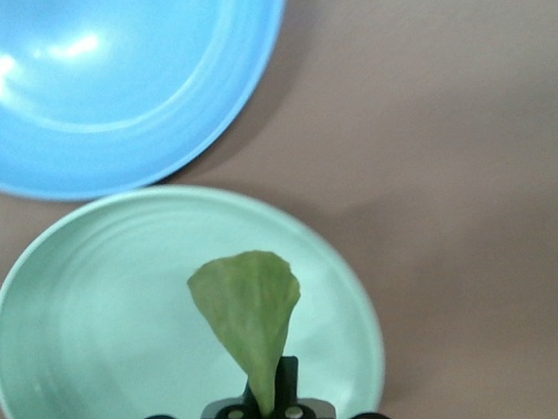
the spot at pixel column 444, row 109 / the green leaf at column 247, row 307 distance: 13.4 centimeters
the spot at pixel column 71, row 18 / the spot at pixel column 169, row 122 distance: 6.3 centimeters
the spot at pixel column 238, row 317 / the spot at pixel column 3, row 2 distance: 18.2 centimeters
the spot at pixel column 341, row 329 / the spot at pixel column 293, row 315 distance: 2.6 centimeters
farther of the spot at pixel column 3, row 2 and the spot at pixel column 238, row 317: the spot at pixel column 3, row 2
